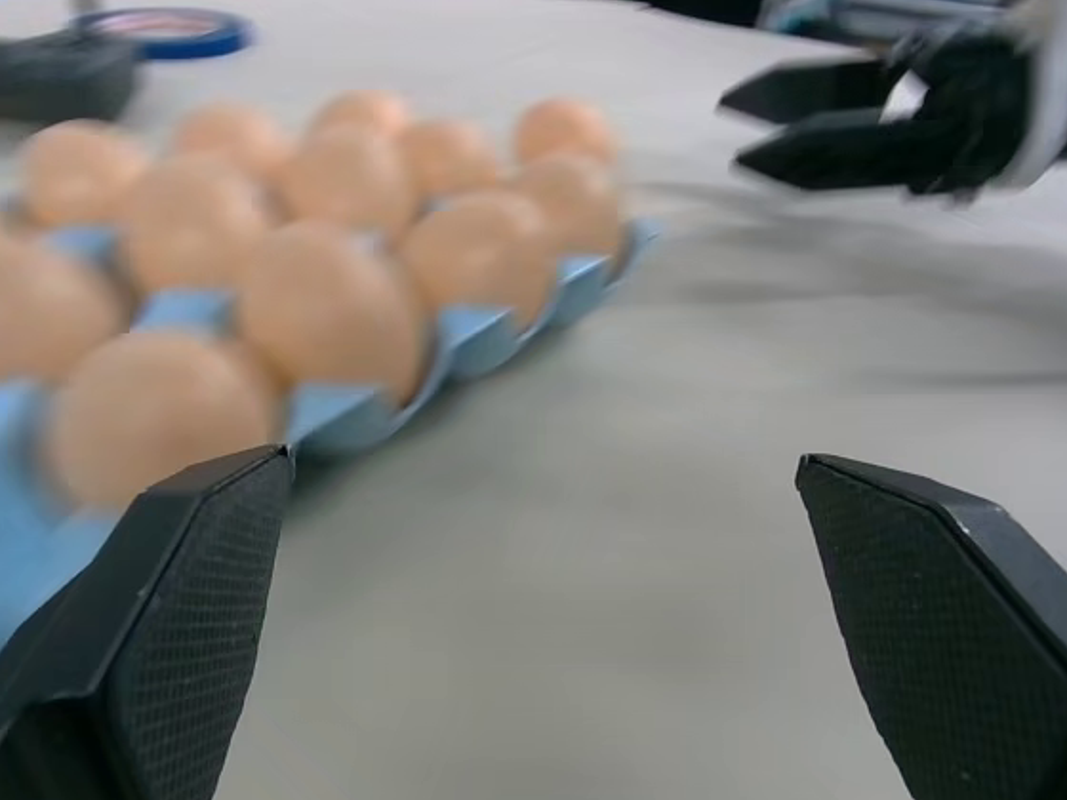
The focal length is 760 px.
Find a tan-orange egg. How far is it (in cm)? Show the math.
Position in the image: (159, 404)
Edge pixels: (47, 455), (241, 368)
Size in pixels = √((241 - 47)² + (455 - 368)²) = 213 px
Actual size ≈ 3.9 cm
Depth = focal length · actual size / size in pixels = 760 · 3.9 / 213 = 13.9 cm
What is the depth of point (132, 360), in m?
0.14
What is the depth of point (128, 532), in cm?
7.0
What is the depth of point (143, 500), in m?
0.07
